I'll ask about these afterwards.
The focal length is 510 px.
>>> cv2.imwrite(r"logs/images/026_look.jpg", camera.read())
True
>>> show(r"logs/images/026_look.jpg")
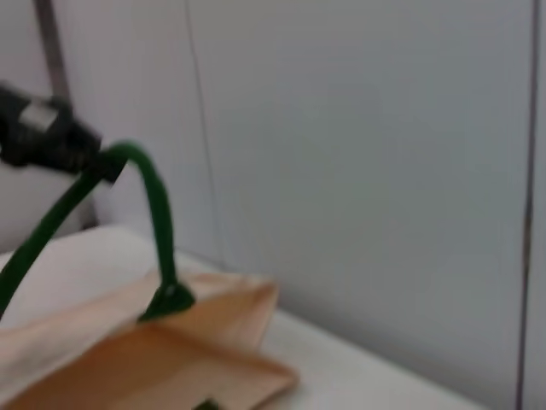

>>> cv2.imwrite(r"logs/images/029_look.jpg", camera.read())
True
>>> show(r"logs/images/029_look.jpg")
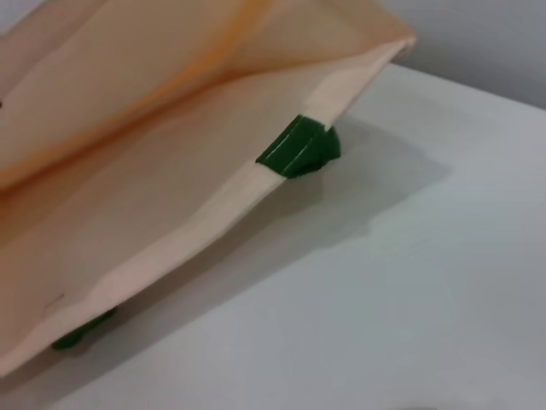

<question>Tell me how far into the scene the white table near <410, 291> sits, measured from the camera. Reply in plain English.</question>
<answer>The depth is 23.9 centimetres.</answer>
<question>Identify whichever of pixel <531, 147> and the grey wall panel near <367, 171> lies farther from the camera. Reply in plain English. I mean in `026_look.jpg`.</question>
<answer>The grey wall panel near <367, 171> lies farther out.</answer>
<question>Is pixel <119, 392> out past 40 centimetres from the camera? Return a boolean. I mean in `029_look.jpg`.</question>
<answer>False</answer>
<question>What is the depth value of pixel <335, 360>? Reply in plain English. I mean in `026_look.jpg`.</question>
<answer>I'd say 46.7 centimetres.</answer>
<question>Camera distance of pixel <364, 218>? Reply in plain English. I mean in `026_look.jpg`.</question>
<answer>I'd say 47.9 centimetres.</answer>
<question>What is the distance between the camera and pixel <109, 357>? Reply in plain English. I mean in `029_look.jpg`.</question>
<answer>Looks like 24.4 centimetres.</answer>
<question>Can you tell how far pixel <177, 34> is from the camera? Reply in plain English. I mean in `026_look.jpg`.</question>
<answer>About 61.7 centimetres from the camera.</answer>
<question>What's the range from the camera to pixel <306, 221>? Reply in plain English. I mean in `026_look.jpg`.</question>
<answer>Pixel <306, 221> sits about 53.7 centimetres away.</answer>
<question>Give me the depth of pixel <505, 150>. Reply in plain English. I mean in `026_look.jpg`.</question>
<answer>It's roughly 37.1 centimetres from the lens.</answer>
